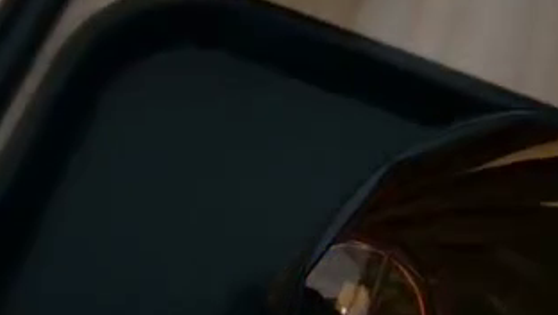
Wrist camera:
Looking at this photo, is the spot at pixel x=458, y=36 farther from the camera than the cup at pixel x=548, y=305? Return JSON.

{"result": true}

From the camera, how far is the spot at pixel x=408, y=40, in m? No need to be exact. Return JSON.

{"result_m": 0.27}

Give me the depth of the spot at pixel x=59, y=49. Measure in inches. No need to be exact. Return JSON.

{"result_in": 9}

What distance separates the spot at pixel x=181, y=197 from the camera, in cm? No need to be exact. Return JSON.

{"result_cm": 22}

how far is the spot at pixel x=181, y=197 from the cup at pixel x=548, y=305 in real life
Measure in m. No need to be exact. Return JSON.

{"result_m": 0.13}

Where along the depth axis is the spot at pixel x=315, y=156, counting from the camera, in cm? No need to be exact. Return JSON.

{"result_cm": 23}

